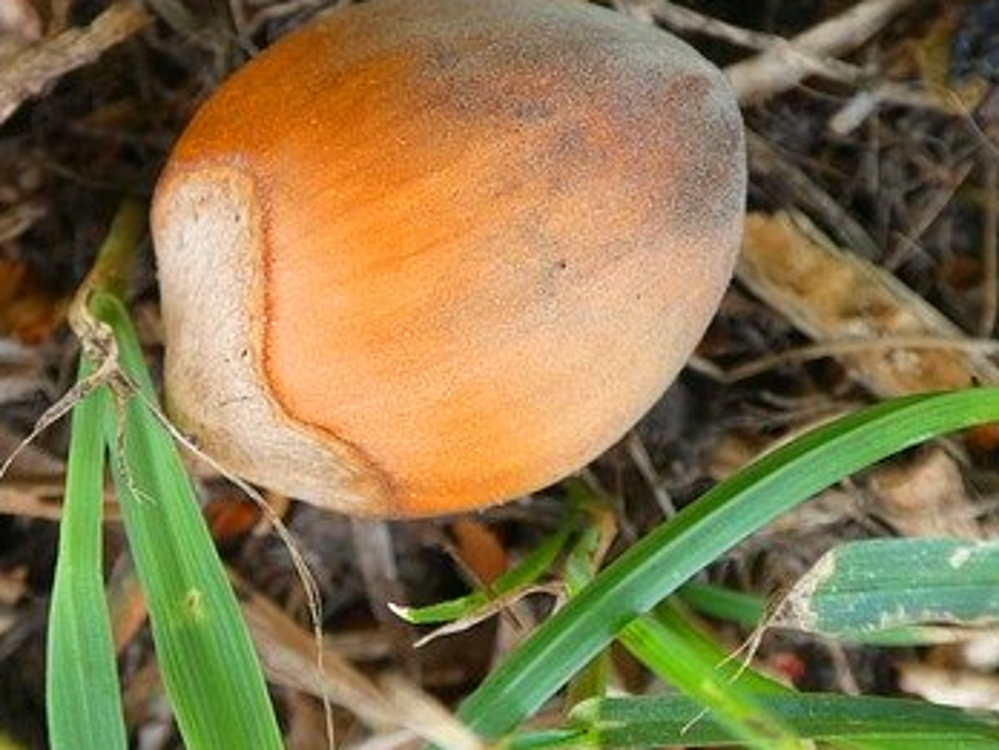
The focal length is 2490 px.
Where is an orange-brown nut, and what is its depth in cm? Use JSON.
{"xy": [446, 245], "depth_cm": 7.9}
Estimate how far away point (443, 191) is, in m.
0.080
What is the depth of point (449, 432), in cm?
8.1
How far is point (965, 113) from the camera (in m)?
0.094
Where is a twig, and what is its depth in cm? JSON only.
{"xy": [882, 4], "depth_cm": 9.6}
